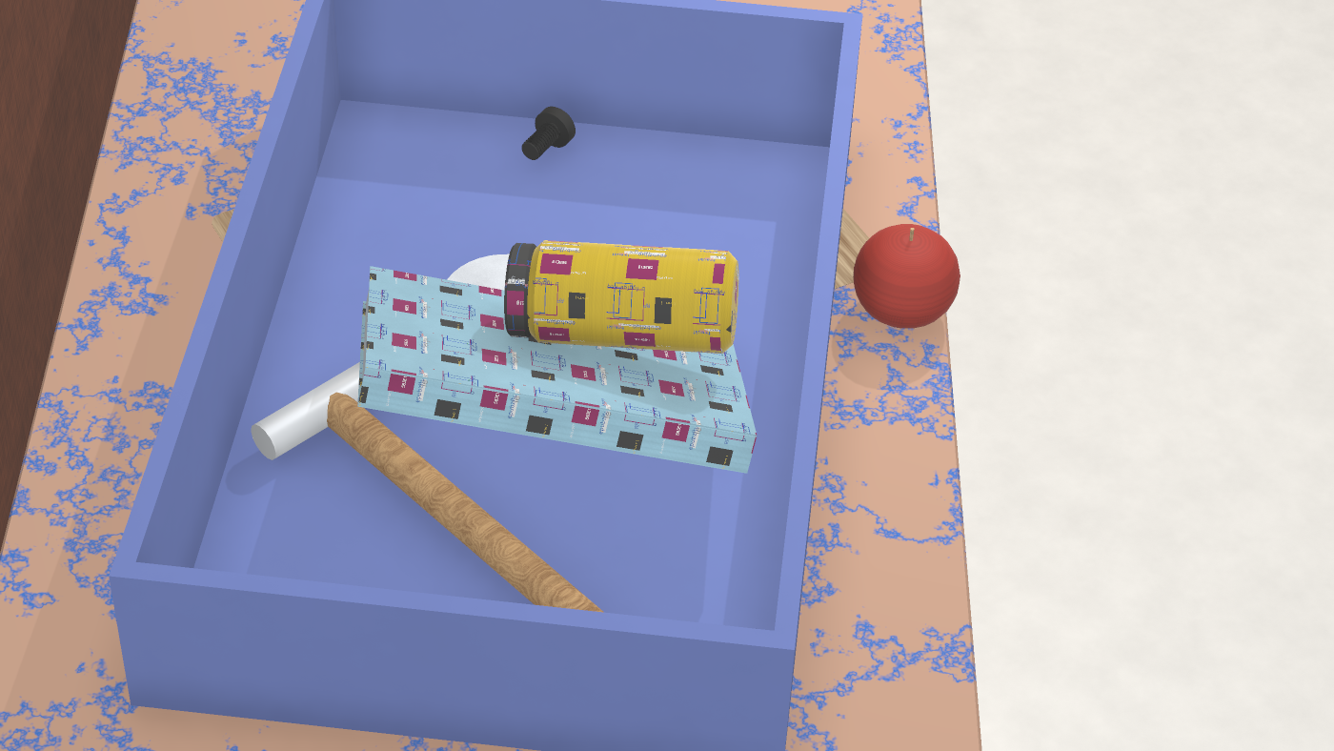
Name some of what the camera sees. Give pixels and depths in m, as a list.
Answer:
- book [544,385]: 1.755 m
- bolt [549,132]: 2.063 m

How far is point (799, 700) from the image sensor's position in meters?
1.721

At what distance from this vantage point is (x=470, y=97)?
6.888 ft

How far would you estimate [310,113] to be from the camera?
2.004 meters

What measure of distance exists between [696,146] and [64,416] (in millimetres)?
518

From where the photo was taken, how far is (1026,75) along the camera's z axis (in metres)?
3.346

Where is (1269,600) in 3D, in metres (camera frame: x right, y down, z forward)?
(0.598, 0.224, 2.766)

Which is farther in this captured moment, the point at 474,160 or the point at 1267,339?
the point at 1267,339

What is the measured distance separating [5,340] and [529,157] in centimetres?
44.3

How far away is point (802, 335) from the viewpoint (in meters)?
1.947

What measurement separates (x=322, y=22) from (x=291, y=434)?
1.135 ft

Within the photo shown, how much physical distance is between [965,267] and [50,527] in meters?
1.505

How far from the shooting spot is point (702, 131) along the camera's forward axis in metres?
2.097

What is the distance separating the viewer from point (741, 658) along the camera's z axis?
1.605 metres

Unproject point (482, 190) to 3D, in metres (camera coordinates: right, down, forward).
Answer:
(-0.135, -0.136, 2.047)

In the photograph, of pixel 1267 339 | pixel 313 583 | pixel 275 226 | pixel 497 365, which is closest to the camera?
pixel 313 583

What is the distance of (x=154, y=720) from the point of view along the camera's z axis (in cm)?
169.6

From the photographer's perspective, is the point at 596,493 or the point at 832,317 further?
the point at 832,317
